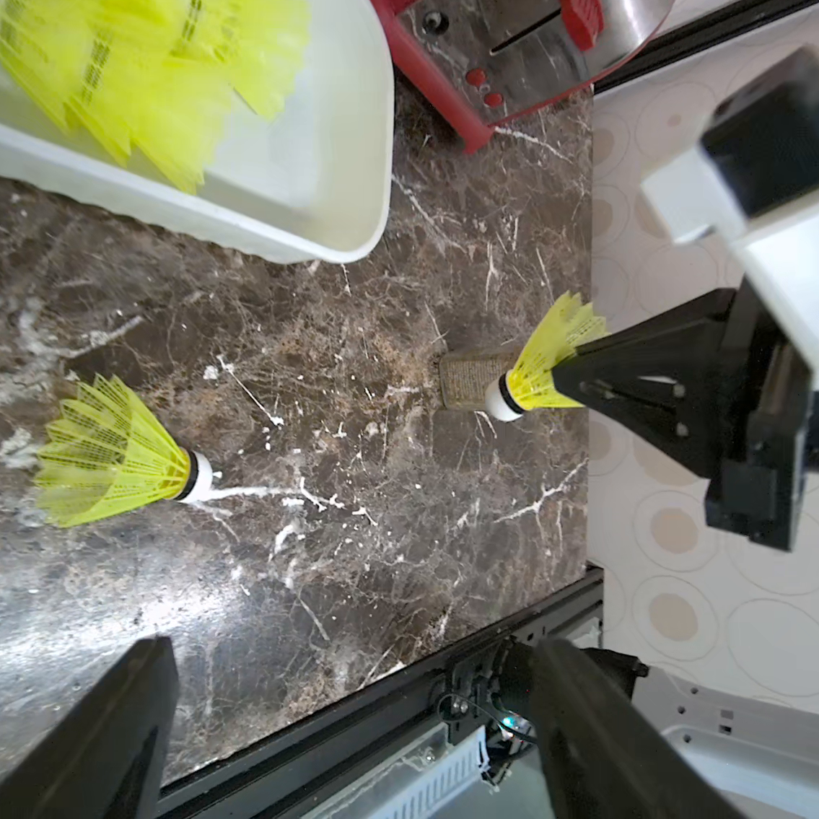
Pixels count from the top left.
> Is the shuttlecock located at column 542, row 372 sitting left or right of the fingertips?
Hmm, right.
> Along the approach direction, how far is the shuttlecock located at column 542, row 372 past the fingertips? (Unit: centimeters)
18.1 cm along the approach axis.
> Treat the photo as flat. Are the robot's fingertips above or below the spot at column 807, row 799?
The robot's fingertips appear above the spot at column 807, row 799 in the photo.
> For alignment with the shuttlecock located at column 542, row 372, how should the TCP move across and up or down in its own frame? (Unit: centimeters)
It's 10.7 cm to the right and 2.7 cm down in the gripper's frame.
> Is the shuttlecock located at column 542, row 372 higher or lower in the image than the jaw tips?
The shuttlecock located at column 542, row 372 is higher in the image.
